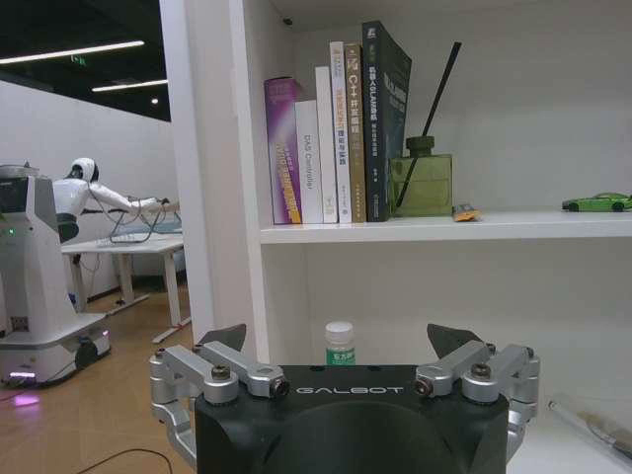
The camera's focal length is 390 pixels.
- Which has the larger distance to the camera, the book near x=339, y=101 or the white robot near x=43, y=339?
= white robot
